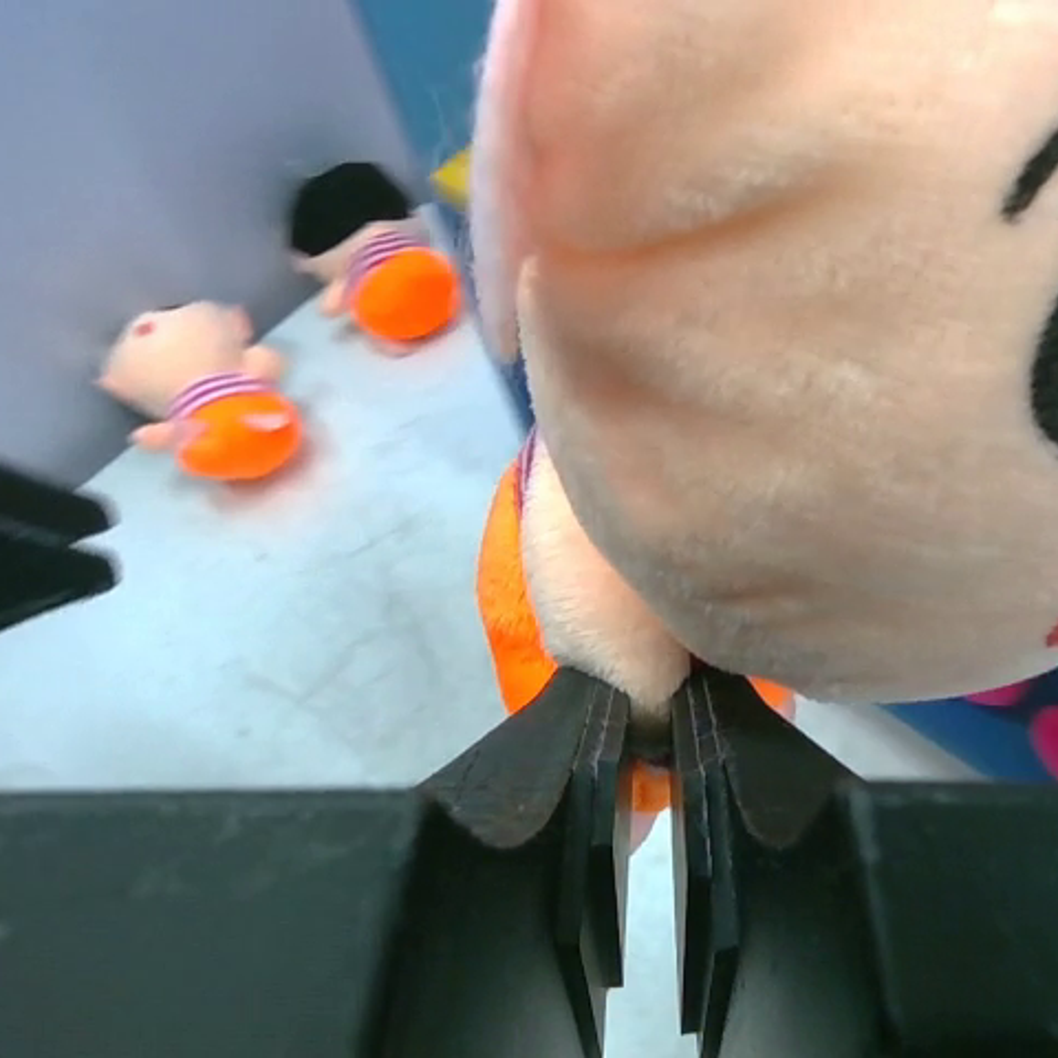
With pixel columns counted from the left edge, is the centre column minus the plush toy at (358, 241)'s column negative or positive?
positive
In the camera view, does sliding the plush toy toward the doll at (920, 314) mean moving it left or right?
right
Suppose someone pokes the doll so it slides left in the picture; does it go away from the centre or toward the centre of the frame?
toward the centre
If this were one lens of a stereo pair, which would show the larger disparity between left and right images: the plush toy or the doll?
the doll
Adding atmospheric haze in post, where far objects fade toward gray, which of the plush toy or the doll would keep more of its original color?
the doll
